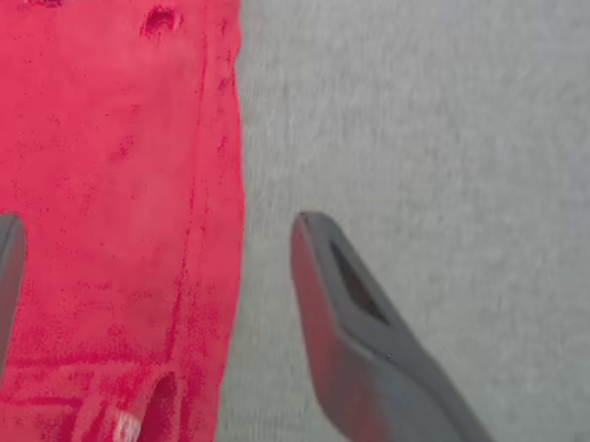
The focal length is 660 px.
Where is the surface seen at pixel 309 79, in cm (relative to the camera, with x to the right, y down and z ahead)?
(0.6, -5.1, 24.4)

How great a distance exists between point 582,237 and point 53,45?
0.187 metres

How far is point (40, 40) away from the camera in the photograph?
226 mm

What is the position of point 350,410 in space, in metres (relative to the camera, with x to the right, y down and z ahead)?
(0.006, 0.023, 0.089)

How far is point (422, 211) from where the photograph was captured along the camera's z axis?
0.230 m

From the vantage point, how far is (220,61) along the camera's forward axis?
23.8 cm

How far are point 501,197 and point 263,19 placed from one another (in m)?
0.104

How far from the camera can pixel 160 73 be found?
227 mm

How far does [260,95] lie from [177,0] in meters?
0.048

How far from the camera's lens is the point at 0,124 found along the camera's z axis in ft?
0.695

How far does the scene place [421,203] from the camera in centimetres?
23.1

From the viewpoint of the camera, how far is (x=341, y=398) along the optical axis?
0.300 ft

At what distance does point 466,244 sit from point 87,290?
119mm

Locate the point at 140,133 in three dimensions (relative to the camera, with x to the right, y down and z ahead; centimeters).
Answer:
(-5.2, -2.9, 22.0)

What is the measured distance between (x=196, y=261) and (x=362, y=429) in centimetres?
12.7

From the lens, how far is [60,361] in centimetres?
18.4

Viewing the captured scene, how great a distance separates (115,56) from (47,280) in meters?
0.084

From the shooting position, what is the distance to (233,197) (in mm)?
219
